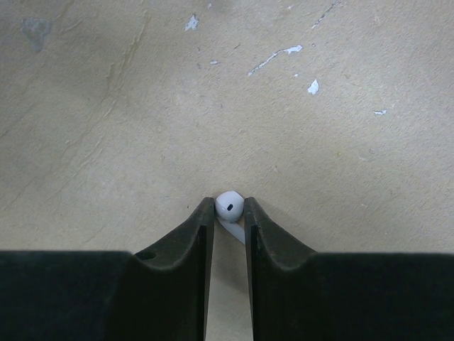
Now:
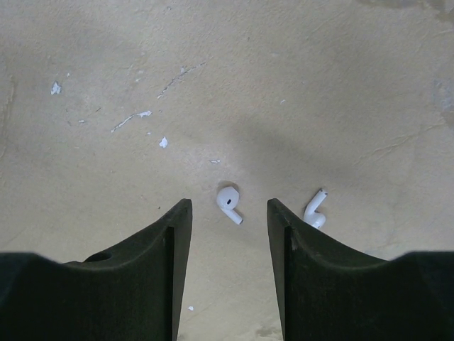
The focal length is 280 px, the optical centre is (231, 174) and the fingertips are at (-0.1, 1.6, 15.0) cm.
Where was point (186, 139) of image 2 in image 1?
[343, 82]
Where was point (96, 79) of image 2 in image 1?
[242, 8]
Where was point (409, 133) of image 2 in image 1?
out of view
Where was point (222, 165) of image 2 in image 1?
[389, 117]
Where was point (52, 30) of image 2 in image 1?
out of view
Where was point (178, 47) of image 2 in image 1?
out of view
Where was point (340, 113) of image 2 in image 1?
out of view
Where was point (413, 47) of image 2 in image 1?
out of view
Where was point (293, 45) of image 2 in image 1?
out of view
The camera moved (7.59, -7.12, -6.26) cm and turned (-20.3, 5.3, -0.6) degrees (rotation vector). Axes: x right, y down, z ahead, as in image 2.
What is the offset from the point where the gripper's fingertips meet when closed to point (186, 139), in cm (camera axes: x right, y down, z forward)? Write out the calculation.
Match in image 1: (343, 82)
Lens distortion: small
Corrected for the turn = (343, 82) rotated by (20.3, -5.3, 0.6) degrees = (335, -41)
Shift in y = -41 − 139 = -180 px
Pixels from centre = -41 − 174 = -215 px
Depth = (focal length × move down − pixels from centre × move ahead) ÷ shift = (280 × (-7.12) − (-215) × (-6.26)) ÷ (-180) = (-1993.6 − 1345.9) ÷ (-180) = -3339.5 ÷ (-180) = 18.6 cm
Right of the camera = (x − centre x) × depth ÷ focal length = (186 − 231) × 18.6 ÷ 280 = -3.0 cm
Down from the camera = (y − centre y) × depth ÷ focal length = (139 − 174) × 18.6 ÷ 280 = -2.3 cm
Offset = (right, down, depth) − fingertips = (-3.0, -2.3, 18.6) − (-0.1, 1.6, 15.0) = (-2.9, -3.9, 3.6) cm
Is that point where the fingertips would close? no
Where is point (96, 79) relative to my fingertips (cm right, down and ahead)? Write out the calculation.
Match in image 1: (242, 8)
Lens distortion: small
Corrected for the turn = (242, 8) rotated by (20.3, -5.3, 0.6) degrees = (218, -171)
Shift in y = -171 − 79 = -250 px
Pixels from centre = -171 − 174 = -345 px
Depth = (focal length × move down − pixels from centre × move ahead) ÷ shift = (280 × (-7.12) − (-345) × (-6.26)) ÷ (-250) = (-1993.6 − 2159.7) ÷ (-250) = -4153.3 ÷ (-250) = 16.6 cm
Right of the camera = (x − centre x) × depth ÷ focal length = (96 − 231) × 16.6 ÷ 280 = -8.0 cm
Down from the camera = (y − centre y) × depth ÷ focal length = (79 − 174) × 16.6 ÷ 280 = -5.6 cm
Offset = (right, down, depth) − fingertips = (-8.0, -5.6, 16.6) − (-0.1, 1.6, 15.0) = (-7.9, -7.2, 1.6) cm
Is that point where the fingertips would close? no
